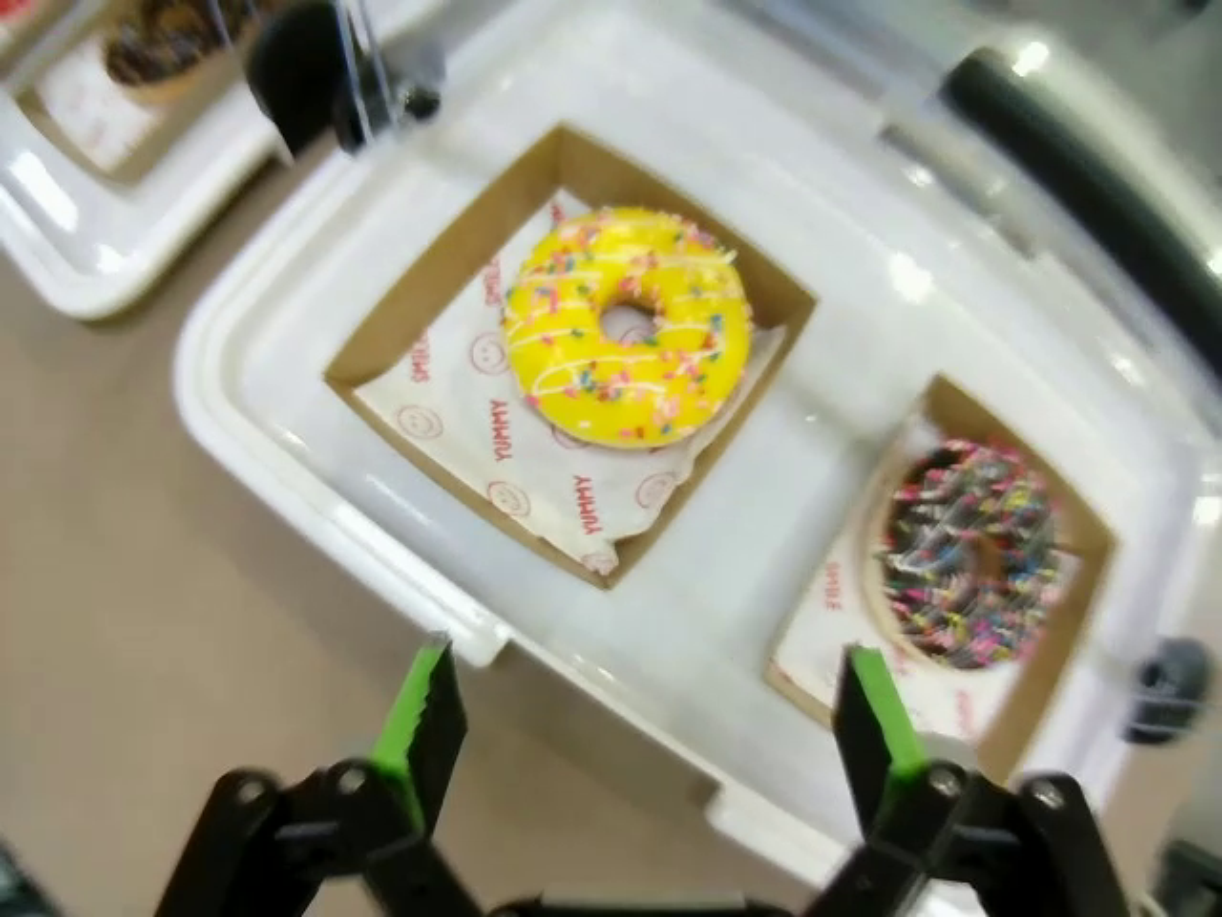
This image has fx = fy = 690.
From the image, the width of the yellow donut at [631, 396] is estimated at 9.1 centimetres.
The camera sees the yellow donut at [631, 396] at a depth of 23.9 centimetres.
